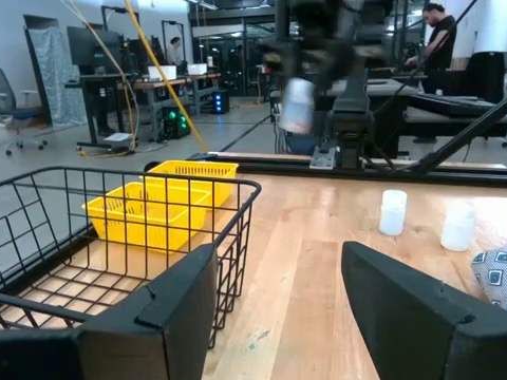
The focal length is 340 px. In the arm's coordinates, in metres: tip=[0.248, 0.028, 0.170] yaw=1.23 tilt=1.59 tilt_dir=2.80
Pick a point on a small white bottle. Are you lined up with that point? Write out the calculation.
Small white bottle: at (461, 216)
Going straight down, the gripper lands: below the picture
Error right in the picture ≈ 0.265 m
Error up in the picture ≈ 0.314 m
Picture right, in the arm's axes = (cos(yaw), sin(yaw)) = (cos(1.23), sin(1.23)) = (0.334, 0.942)
Picture up, in the arm's axes = (-sin(yaw), cos(yaw)) = (-0.942, 0.334)
Move = error right × picture right + error up × picture up = 0.265 × (0.334, 0.942) + 0.314 × (-0.942, 0.334) = (-0.207, 0.355) m
Goal = tip + move = (0.248, 0.028) + (-0.207, 0.355) = (0.041, 0.383) m
Distance to move = √((-0.207)² + 0.355²) = 0.411 m
Lined up (within 0.02 m)? 0.411 ≥ 0.02, so no
